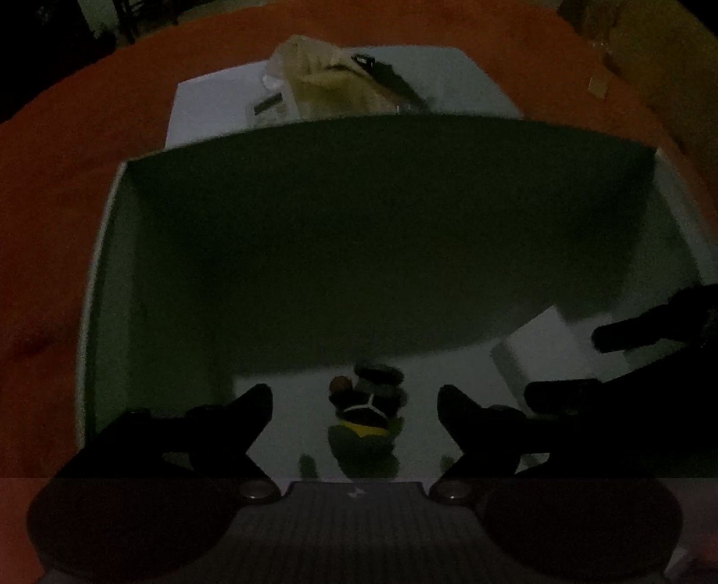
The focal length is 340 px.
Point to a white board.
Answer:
(210, 107)

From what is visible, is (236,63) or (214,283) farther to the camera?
(236,63)

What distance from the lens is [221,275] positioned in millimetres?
232

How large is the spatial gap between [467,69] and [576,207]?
0.700 ft

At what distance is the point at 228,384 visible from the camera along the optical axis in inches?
8.20

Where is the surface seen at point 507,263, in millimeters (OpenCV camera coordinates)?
(121, -40, 249)

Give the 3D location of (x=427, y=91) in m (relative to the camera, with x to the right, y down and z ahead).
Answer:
(0.070, -0.224, 0.281)

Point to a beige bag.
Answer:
[322,86]

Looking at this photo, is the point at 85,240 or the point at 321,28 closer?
the point at 85,240

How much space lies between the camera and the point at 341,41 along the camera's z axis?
0.35 metres

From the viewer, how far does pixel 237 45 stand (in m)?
0.34

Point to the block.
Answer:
(530,350)

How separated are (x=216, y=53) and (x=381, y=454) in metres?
0.53

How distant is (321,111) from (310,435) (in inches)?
9.76

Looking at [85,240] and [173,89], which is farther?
[173,89]

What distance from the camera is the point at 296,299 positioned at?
0.754 feet

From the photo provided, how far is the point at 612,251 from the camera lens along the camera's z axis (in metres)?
0.24

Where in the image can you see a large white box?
(111, 269)

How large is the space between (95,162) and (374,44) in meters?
0.39

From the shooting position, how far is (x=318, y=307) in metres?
0.23

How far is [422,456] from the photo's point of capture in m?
0.20
